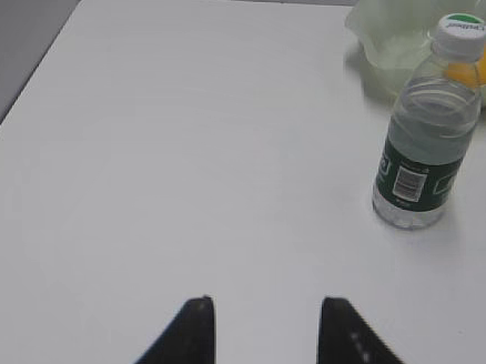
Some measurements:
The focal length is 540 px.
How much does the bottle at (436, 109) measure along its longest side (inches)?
Roughly 6.7 inches at its longest.

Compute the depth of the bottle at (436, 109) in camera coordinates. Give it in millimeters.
That's 371 millimeters.

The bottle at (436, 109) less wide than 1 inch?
No.

